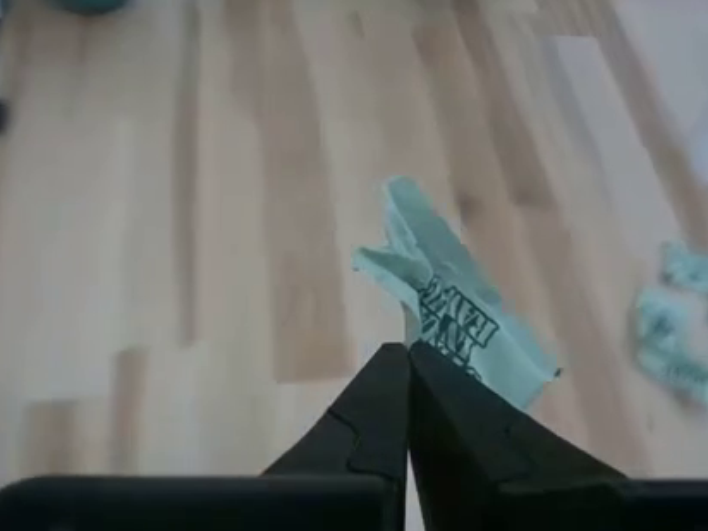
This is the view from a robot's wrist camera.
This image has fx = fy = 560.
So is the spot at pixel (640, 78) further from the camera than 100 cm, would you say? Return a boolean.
false
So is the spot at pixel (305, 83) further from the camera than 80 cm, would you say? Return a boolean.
false
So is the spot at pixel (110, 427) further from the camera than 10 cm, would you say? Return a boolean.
true
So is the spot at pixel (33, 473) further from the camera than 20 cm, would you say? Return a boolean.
true
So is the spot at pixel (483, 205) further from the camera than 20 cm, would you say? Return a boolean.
true
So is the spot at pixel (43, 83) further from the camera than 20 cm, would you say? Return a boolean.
true
